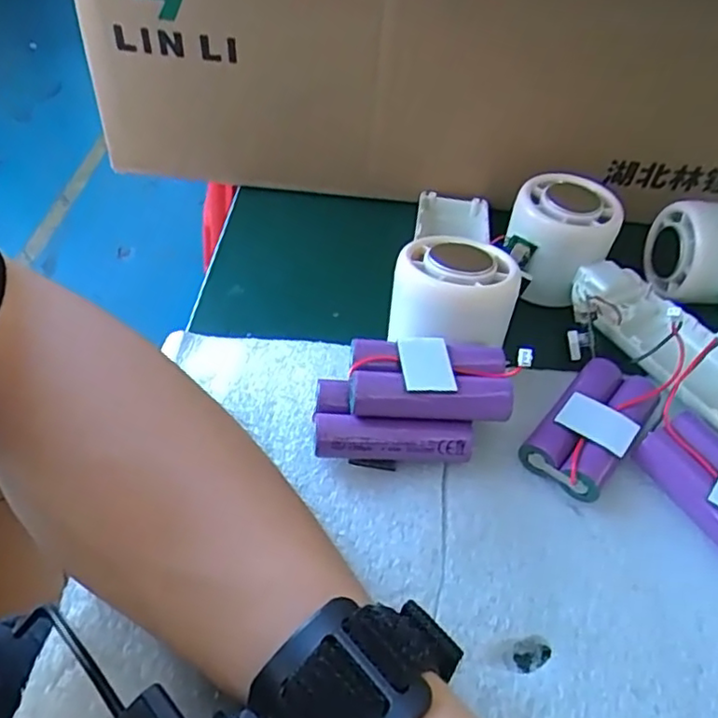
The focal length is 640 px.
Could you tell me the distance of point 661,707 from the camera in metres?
0.216

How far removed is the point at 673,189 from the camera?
407mm

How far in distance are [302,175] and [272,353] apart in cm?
15.3

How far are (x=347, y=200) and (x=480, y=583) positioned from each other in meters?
0.268

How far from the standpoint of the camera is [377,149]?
45.1 centimetres

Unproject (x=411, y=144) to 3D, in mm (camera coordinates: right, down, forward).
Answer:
(36, -146, 437)

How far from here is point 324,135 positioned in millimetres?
456

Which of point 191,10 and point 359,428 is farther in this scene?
point 191,10

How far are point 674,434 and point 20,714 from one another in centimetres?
26.3

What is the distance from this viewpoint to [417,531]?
0.822 feet

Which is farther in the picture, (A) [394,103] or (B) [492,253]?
(A) [394,103]

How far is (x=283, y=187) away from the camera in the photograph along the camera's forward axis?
1.373 ft

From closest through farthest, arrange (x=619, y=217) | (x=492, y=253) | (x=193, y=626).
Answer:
(x=193, y=626)
(x=492, y=253)
(x=619, y=217)

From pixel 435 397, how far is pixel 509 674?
4.03 inches

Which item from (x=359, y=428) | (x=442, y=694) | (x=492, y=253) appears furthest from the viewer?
(x=492, y=253)

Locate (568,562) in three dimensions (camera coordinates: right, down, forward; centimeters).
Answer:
(8.1, 7.9, 24.8)

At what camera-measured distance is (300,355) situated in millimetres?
312

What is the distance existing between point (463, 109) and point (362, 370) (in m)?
0.202

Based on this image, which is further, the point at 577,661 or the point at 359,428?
the point at 359,428

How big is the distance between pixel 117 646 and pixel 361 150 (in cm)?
35.4

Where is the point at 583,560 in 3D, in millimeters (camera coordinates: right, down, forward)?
(88, 79, 250)

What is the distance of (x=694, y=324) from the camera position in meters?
0.322

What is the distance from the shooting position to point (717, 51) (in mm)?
345
